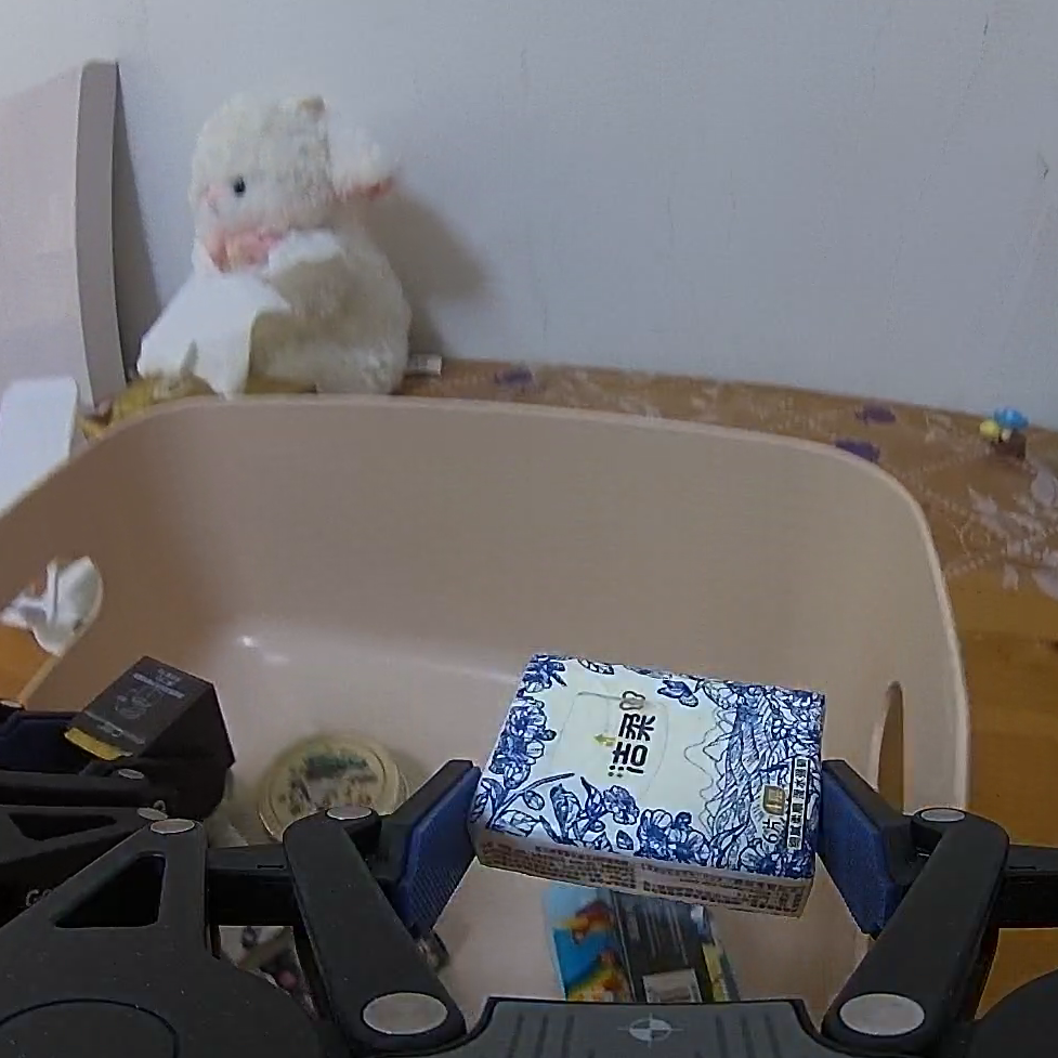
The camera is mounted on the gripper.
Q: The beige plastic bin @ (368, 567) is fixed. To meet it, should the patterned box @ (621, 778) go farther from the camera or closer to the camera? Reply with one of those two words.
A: Farther
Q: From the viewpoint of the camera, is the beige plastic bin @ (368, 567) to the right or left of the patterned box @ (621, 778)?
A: Left
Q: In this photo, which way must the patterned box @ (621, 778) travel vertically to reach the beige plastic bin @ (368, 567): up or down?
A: Up
